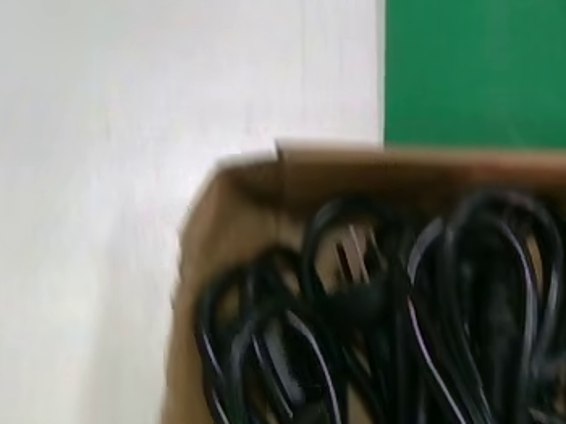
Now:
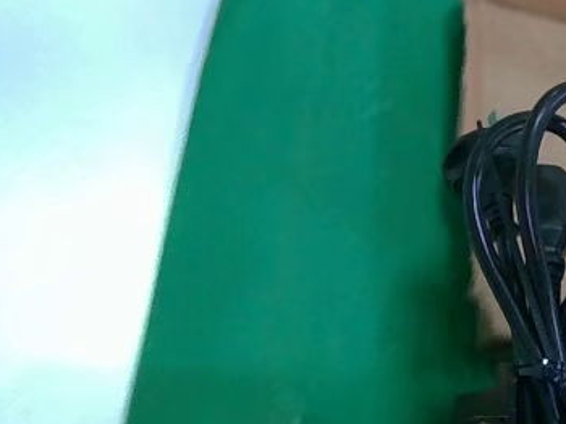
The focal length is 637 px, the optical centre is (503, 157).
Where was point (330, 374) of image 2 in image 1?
[550, 119]
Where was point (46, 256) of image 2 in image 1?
[292, 16]
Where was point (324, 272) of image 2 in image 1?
[529, 34]
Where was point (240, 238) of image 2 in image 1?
[451, 4]
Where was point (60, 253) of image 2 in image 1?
[303, 14]
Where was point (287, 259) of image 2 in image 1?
[495, 22]
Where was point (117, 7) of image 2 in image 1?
out of view
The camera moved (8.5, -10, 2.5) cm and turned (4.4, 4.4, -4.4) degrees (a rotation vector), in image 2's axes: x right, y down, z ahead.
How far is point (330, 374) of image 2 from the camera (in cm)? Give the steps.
In image 1: (550, 119)
Lens distortion: small
Corrected for the turn = (550, 119) rotated by (-4.4, -4.4, 4.4) degrees = (502, 170)
Shift in y = 170 - 374 = -204 px
Pixels from centre = 170 - 157 = 13 px
Depth = (focal length * move down - pixels from centre * move ahead) / shift = (637 * (-10) - 13 * 2.5) / (-204) = (-6370 - 32.5) / (-204) = -6402.5 / (-204) = 31.4 cm
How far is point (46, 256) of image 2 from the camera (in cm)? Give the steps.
In image 1: (292, 16)
Lens distortion: too large to triangulate
Depth: about 28.7 cm
